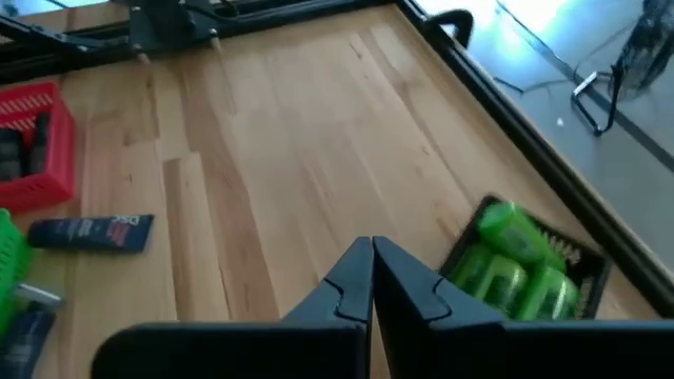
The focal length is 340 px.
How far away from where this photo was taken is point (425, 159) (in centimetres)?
40.3

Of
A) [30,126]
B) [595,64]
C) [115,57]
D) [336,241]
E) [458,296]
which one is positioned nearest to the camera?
[458,296]

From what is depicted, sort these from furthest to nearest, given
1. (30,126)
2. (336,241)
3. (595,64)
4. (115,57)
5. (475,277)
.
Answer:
(595,64), (115,57), (30,126), (336,241), (475,277)

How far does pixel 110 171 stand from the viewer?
0.394 m

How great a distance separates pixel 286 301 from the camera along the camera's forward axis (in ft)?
1.024

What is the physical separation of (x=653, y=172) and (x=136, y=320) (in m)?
1.895

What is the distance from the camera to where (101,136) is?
1.390ft

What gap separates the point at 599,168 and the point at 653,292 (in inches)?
55.86

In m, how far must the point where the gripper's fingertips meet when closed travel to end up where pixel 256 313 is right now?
0.236

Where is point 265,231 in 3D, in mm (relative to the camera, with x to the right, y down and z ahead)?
(-81, 44, 351)

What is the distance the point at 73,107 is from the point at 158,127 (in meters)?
0.132

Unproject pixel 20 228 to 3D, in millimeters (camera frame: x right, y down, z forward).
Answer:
(-339, 42, 352)

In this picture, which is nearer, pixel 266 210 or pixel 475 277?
pixel 475 277

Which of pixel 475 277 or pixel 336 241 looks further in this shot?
pixel 336 241

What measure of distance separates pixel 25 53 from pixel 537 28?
237.3cm

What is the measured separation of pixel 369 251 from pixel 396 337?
23mm

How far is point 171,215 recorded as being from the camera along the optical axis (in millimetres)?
362

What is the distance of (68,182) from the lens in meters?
0.368

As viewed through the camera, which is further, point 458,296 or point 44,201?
point 44,201

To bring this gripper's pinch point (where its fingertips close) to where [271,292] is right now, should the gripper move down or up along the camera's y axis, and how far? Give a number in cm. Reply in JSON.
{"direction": "down", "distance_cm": 7.8}

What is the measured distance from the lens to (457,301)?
64 millimetres

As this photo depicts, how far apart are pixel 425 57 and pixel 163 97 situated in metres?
0.379

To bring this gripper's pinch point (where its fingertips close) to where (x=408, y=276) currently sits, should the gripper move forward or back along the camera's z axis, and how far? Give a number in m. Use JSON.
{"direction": "back", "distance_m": 0.034}

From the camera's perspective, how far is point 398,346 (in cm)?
7.4

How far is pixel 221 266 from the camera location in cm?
33.1

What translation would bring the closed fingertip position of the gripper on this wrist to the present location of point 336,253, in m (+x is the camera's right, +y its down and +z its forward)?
(-0.018, 0.045, 0.229)

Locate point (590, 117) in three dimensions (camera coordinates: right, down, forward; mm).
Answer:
(1158, -336, 1585)
